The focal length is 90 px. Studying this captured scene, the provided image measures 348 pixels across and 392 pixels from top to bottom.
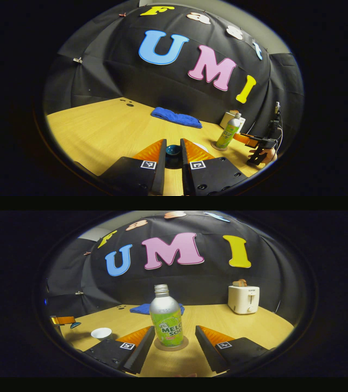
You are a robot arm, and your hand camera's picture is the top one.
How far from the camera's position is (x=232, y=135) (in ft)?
0.936

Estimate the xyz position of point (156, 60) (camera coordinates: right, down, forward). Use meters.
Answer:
(-0.144, -0.332, 0.570)

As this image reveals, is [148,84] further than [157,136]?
Yes

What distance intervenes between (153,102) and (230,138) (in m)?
0.606

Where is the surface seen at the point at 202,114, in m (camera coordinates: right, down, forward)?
(0.238, 0.143, 0.745)

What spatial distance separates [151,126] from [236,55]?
985mm

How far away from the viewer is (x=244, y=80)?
660 millimetres

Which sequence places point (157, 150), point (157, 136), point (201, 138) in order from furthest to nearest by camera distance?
point (201, 138), point (157, 136), point (157, 150)

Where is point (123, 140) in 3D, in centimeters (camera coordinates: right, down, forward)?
(-15.6, 13.6, 20.3)

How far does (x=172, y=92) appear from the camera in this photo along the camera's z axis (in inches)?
26.35

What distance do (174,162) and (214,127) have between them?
2.305 feet

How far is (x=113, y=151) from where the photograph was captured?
133 millimetres

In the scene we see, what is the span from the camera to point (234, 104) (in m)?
0.732

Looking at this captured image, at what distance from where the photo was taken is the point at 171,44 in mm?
541

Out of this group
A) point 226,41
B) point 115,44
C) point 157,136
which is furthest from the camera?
point 226,41

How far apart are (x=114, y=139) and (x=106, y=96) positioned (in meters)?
0.606

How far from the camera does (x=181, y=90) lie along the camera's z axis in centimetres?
67.0

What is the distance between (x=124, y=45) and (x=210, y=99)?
900mm

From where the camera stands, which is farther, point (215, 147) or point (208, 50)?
point (208, 50)

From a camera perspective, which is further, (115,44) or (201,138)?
(115,44)

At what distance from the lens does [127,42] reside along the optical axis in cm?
47.5

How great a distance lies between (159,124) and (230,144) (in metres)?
0.443

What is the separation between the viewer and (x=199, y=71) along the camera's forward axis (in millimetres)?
626
